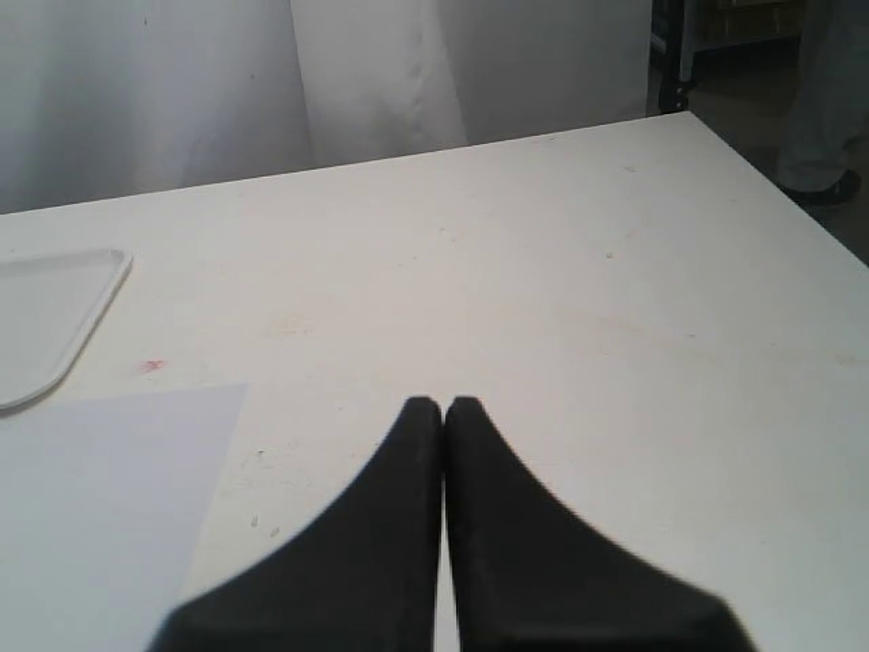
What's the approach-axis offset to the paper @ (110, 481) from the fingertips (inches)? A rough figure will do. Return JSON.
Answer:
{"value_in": 8}
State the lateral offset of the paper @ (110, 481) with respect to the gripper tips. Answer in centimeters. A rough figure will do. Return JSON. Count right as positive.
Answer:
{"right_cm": -17}
